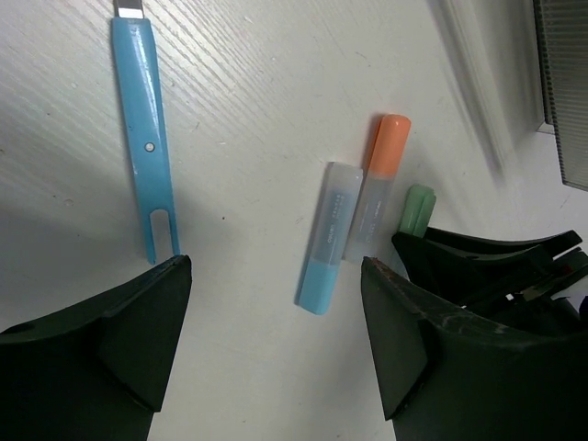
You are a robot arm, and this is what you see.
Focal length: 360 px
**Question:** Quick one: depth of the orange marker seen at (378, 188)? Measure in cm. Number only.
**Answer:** 26.9

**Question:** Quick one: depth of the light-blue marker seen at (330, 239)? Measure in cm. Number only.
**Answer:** 26.2

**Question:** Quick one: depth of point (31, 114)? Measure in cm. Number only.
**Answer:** 15.7

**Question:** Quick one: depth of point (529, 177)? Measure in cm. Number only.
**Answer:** 41.9

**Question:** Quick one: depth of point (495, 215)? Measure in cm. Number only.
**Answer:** 41.2

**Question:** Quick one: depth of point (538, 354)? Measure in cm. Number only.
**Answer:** 4.4

